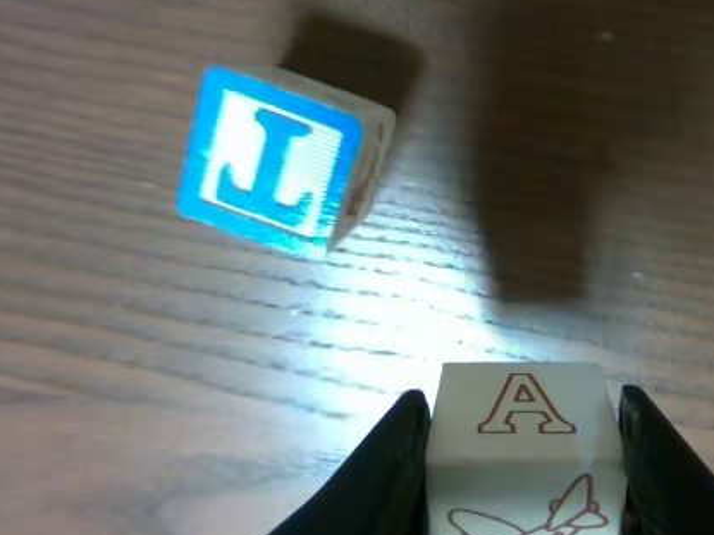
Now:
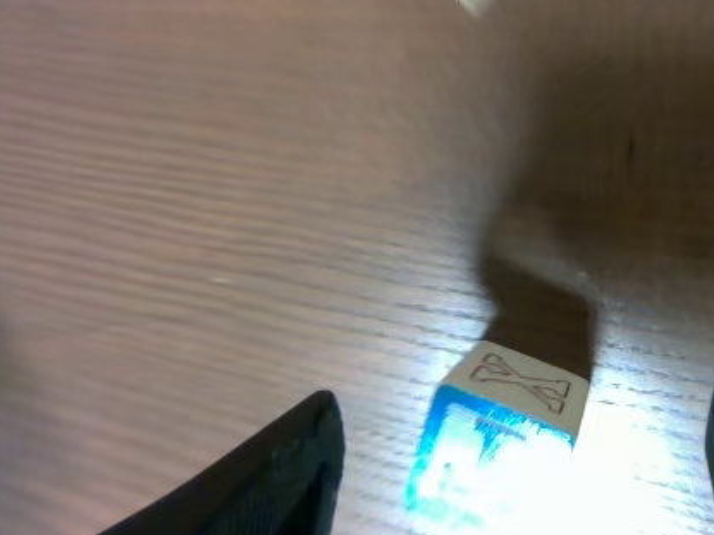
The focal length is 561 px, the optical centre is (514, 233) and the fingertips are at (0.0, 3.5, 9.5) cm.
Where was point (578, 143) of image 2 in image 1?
out of view
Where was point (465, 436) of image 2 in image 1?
[245, 125]
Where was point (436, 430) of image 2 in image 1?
[214, 116]
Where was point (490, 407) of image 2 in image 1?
[270, 90]
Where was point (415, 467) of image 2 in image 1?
[192, 163]
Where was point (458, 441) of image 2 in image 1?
[237, 132]
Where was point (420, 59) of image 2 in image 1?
out of view
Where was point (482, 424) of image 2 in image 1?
[263, 110]
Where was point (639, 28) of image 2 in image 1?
out of view
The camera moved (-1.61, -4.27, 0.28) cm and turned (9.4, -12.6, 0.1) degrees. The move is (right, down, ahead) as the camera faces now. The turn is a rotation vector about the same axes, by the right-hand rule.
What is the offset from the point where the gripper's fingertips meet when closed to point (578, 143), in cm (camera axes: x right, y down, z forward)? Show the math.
In image 1: out of view, so can't triangulate
Estimated depth: about 13.1 cm
Right of the camera = (x - centre x) * depth / focal length = (578 - 514) * 13.1 / 561 = 1.5 cm
Down from the camera = (y - centre y) * depth / focal length = (143 - 233) * 13.1 / 561 = -2.1 cm
Offset = (right, down, depth) - fingertips = (1.5, -2.1, 13.1) - (0.0, 3.5, 9.5) = (1.5, -5.6, 3.6) cm
Between the fingers? no
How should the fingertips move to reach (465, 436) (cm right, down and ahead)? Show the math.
In image 1: (245, 125)
Lens distortion: small
Without the rotation = (245, 125) rotated by (-9.4, 12.6, -0.1) degrees = (388, 223)
Shift in y = 223 - 436 = -213 px
Pixels from centre = 223 - 233 = -10 px
Depth = (focal length * move down - pixels from centre * move ahead) / shift = (561 * (-4.27) - (-10) * 0.28) / (-213) = (-2395.47 - (-2.8)) / (-213) = -2392.67 / (-213) = 11.2 cm
Right of the camera = (x - centre x) * depth / focal length = (465 - 514) * 11.2 / 561 = -1.0 cm
Down from the camera = (y - centre y) * depth / focal length = (436 - 233) * 11.2 / 561 = 4.1 cm
Offset = (right, down, depth) - fingertips = (-1.0, 4.1, 11.2) - (0.0, 3.5, 9.5) = (-1.0, 0.6, 1.7) cm
Between the fingers? maybe
